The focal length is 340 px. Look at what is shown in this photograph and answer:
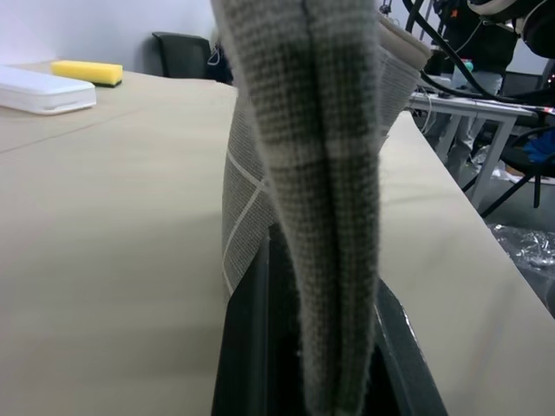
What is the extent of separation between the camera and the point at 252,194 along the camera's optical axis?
102 millimetres

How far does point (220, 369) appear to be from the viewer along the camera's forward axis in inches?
2.42

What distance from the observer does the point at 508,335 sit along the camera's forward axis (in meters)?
0.177

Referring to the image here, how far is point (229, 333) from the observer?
6.4cm

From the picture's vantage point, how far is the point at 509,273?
23.1 cm

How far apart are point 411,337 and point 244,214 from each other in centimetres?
5.8

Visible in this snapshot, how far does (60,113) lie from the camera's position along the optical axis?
16.51 inches

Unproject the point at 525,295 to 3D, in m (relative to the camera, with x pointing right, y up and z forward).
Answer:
(0.155, -0.053, 0.210)

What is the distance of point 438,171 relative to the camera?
40.1cm

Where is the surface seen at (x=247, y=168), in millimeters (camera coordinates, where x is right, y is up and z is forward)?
(-9, 13, 106)

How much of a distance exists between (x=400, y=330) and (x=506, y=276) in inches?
8.17

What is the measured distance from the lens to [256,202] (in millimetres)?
101

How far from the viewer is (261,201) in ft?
0.326

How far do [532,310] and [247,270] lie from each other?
0.202m

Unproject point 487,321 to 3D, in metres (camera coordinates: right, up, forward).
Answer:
(0.116, -0.062, 0.186)
